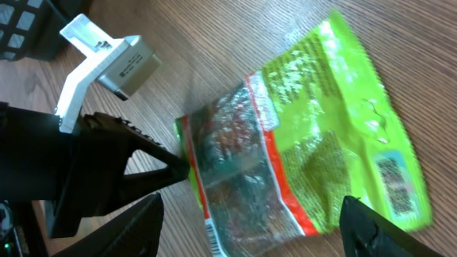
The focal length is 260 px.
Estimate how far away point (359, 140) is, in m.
0.170
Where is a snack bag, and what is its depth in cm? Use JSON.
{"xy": [297, 143], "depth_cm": 18.4}
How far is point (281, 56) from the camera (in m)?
0.208
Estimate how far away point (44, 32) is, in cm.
36.2
